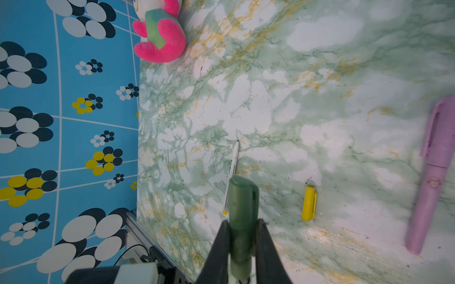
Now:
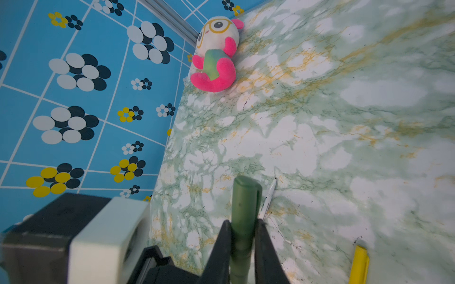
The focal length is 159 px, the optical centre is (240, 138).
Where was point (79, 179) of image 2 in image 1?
[54, 180]
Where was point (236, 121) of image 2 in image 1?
[195, 90]
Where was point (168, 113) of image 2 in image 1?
[132, 95]
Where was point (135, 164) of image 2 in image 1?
[111, 154]
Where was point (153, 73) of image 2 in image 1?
[100, 52]
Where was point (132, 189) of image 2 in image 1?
[116, 178]
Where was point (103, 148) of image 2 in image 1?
[69, 145]
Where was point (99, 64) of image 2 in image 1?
[26, 52]
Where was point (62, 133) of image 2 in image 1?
[14, 139]
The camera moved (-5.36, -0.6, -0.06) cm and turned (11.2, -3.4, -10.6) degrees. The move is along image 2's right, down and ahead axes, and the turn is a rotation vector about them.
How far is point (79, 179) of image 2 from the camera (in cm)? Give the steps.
Same point in image 1: (54, 180)
Lens distortion: small
Without the rotation = (54, 180) rotated by (-11.2, 3.4, 10.6) degrees = (60, 176)
Shift in x = 60 − 79 = -19 px
Pixels from centre = 60 − 240 = -180 px
Depth = (focal length × move right − pixels from centre × move ahead) / shift = (159 × (-5.36) − (-180) × (-0.06)) / (-19) = (-852.24 − 10.8) / (-19) = -863.04 / (-19) = 45.4 cm
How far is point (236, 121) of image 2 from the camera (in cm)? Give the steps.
Same point in image 1: (195, 90)
Lens distortion: small
Without the rotation = (195, 90) rotated by (-11.2, 3.4, 10.6) degrees = (213, 117)
Shift in x = 213 − 236 = -23 px
Pixels from centre = 213 − 240 = -27 px
Depth = (focal length × move right − pixels from centre × move ahead) / shift = (159 × (-5.36) − (-27) × (-0.06)) / (-23) = (-852.24 − 1.62) / (-23) = -853.86 / (-23) = 37.1 cm
